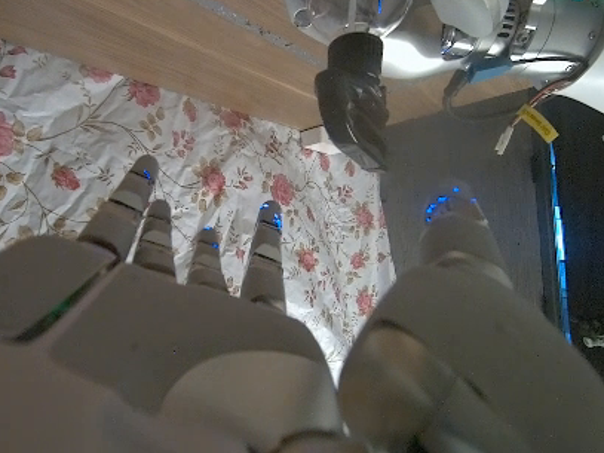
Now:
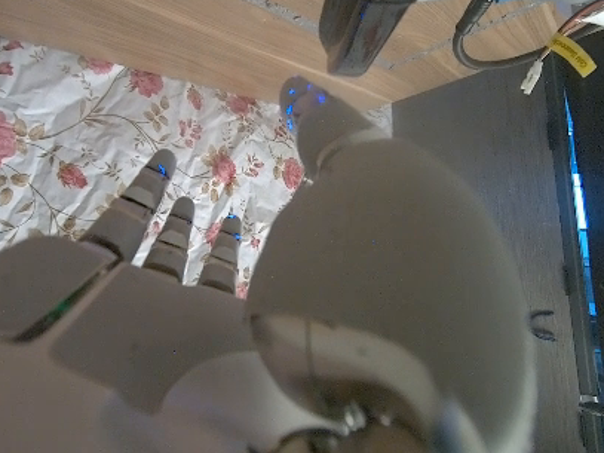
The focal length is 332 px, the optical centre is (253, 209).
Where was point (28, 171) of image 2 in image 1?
[23, 170]
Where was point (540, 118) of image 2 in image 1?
[525, 152]
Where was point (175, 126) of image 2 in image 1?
[169, 137]
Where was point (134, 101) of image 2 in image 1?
[130, 110]
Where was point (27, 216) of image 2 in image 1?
[19, 213]
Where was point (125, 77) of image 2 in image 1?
[124, 87]
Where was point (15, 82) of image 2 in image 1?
[17, 85]
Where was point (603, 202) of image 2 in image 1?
[578, 235]
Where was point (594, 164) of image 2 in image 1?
[571, 199]
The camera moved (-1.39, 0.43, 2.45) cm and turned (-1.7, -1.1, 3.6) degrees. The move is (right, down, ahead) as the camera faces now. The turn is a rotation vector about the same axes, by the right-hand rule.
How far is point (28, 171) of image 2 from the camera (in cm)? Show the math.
Same point in image 1: (23, 170)
Lens distortion: small
With the camera's turn undone = (23, 170) rotated by (1.7, 1.1, -3.6) degrees = (29, 175)
Shift in y = 175 − 171 = 4 px, too small to triangulate
Depth by eye ≈ 49.0 cm
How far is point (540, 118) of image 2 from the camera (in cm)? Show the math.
Same point in image 1: (525, 152)
Lens distortion: small, but non-square pixels can throw off triangulation
Depth by eye ≈ 160.0 cm
